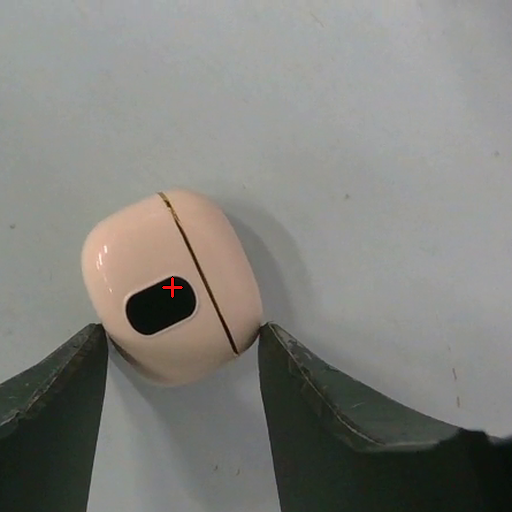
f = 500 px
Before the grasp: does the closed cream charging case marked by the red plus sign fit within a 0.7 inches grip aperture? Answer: nope
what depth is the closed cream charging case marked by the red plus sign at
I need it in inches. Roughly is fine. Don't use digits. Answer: five inches
